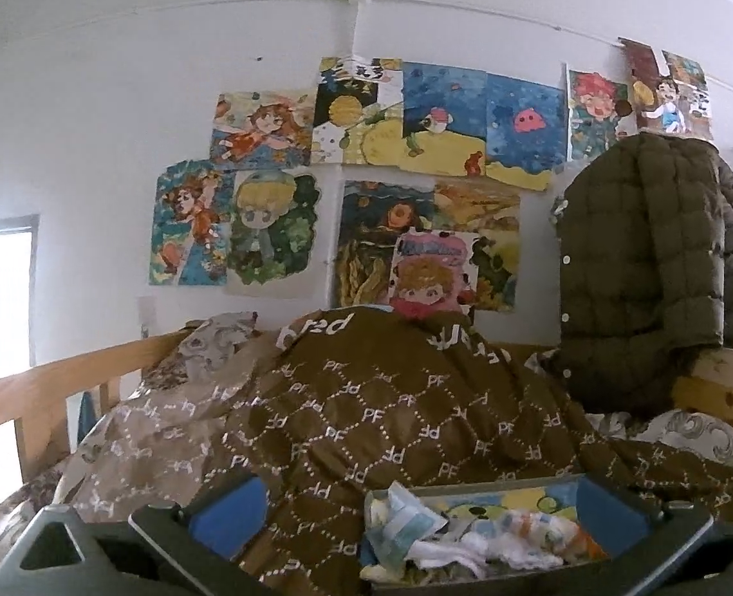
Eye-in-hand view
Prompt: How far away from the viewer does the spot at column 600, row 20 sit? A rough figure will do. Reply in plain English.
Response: Somewhere near 1.4 metres.

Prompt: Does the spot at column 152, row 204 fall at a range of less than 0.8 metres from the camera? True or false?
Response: False.

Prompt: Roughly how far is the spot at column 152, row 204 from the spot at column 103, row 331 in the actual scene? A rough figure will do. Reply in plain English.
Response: Somewhere around 0.4 metres.

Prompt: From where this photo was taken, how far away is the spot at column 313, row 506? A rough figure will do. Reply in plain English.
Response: Close to 0.6 metres.

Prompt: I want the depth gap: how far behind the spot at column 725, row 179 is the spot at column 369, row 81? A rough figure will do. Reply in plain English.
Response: by 0.5 metres

